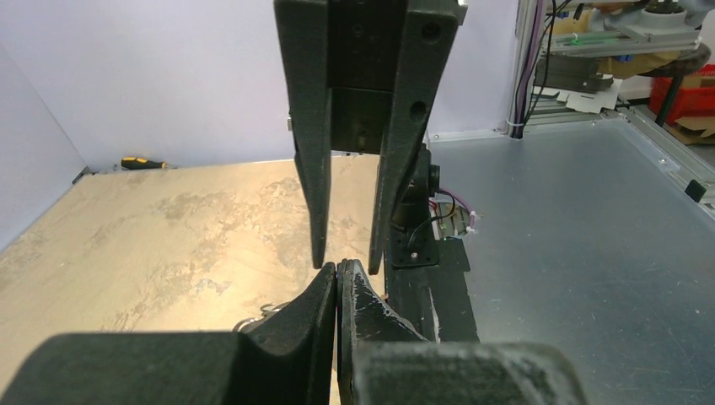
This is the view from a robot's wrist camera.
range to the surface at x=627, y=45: 1098 millimetres.
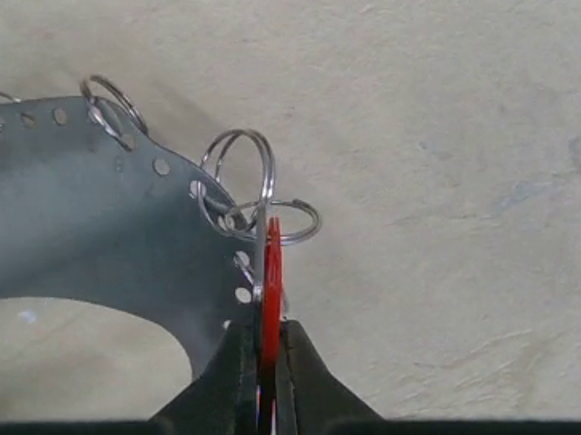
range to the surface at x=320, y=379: 101 millimetres.
